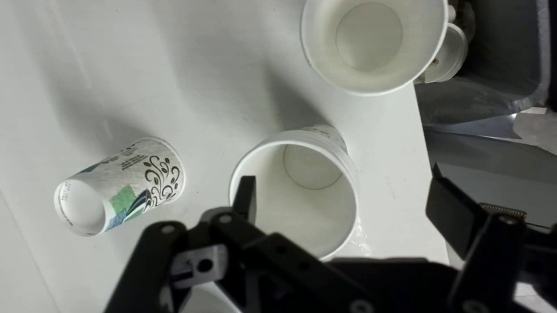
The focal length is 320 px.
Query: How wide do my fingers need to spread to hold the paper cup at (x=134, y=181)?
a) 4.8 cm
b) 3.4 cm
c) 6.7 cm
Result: c)
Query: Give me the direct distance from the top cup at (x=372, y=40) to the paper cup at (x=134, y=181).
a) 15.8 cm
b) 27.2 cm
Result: b)
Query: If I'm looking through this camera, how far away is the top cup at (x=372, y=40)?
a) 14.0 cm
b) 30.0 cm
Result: b)
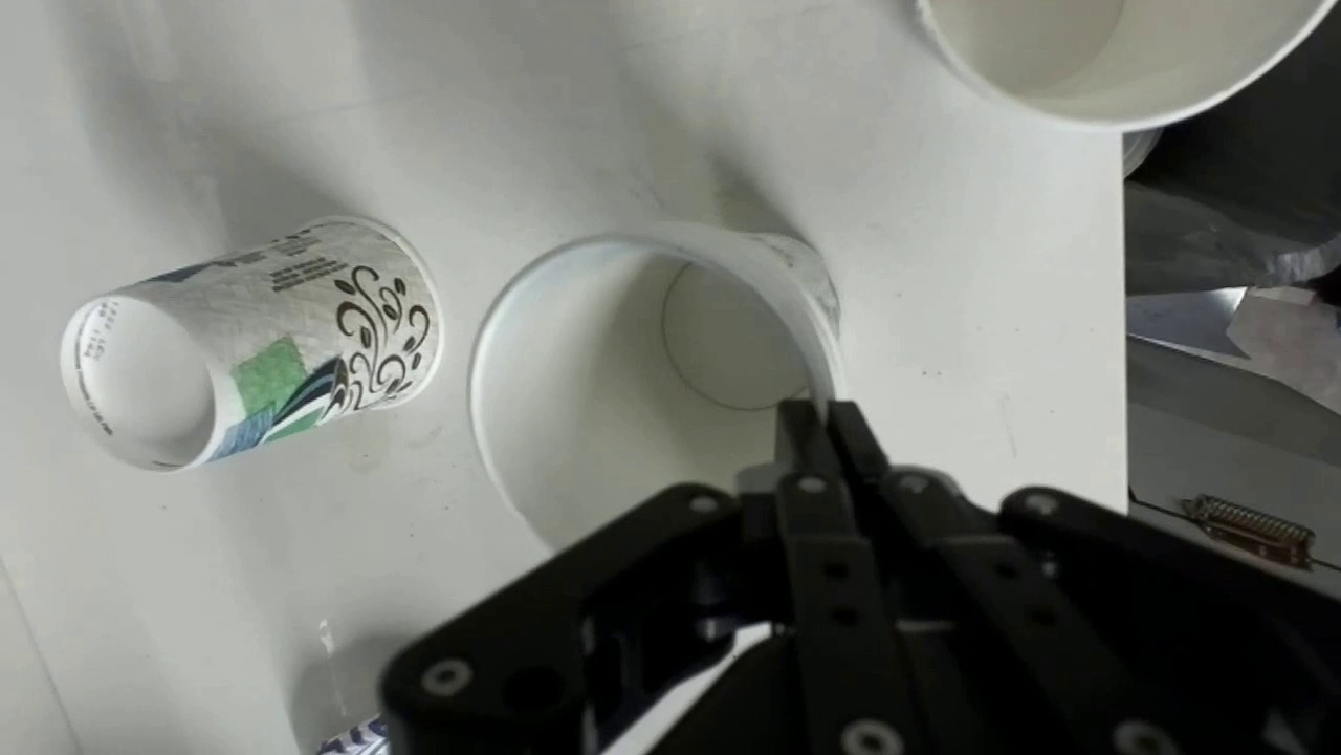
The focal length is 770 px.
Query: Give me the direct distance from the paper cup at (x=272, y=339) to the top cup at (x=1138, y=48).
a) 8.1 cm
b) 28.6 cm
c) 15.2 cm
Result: b)
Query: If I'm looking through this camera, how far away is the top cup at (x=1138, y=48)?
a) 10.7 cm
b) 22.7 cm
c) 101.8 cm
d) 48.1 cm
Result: b)
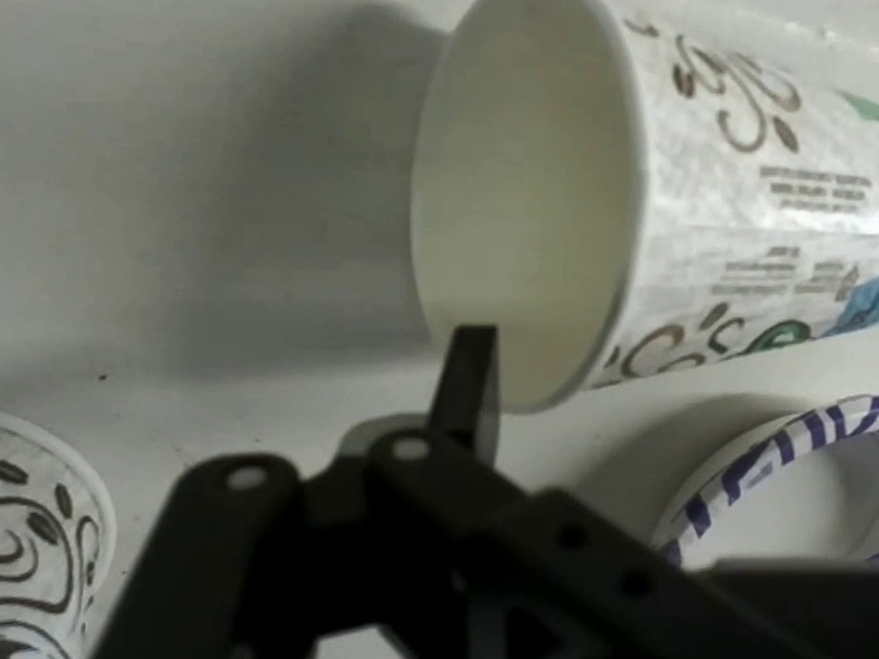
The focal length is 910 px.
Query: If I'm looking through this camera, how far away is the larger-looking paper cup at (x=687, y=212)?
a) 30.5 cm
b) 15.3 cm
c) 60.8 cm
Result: b)
